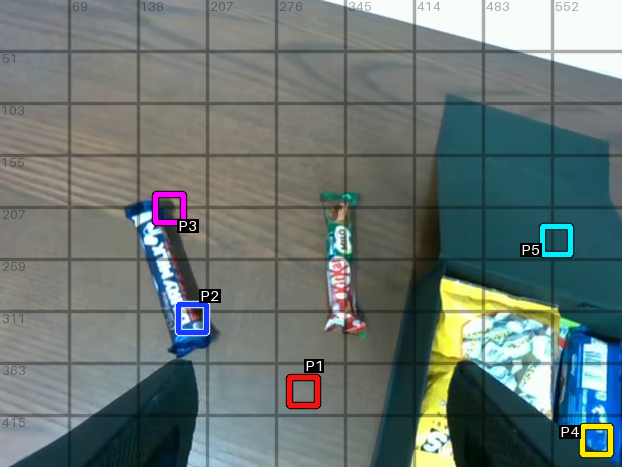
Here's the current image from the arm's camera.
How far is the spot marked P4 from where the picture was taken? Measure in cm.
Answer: 32.3 cm
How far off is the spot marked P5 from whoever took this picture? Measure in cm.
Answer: 37.3 cm
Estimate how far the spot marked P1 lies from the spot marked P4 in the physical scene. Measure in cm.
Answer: 23.5 cm
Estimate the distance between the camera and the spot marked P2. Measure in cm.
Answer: 34.9 cm
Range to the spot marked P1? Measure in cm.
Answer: 35.7 cm
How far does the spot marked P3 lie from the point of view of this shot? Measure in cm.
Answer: 40.8 cm
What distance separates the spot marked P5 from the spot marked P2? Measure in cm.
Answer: 32.6 cm
